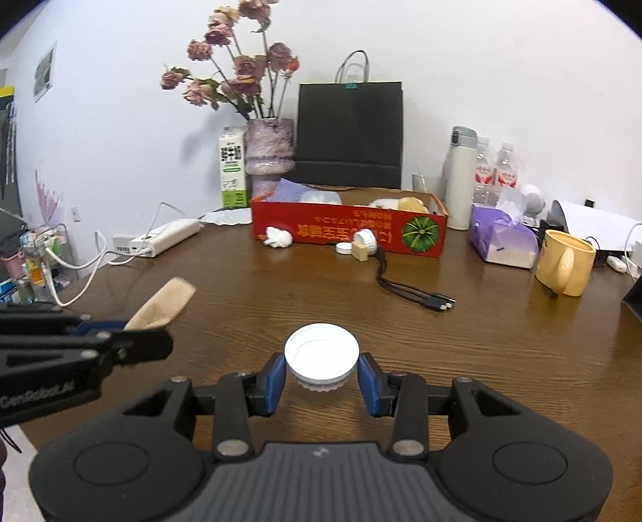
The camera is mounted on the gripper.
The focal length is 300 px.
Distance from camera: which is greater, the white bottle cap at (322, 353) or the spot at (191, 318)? spot at (191, 318)
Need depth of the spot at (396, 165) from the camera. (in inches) 23.9
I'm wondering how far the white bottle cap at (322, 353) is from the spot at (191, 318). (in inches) 8.1
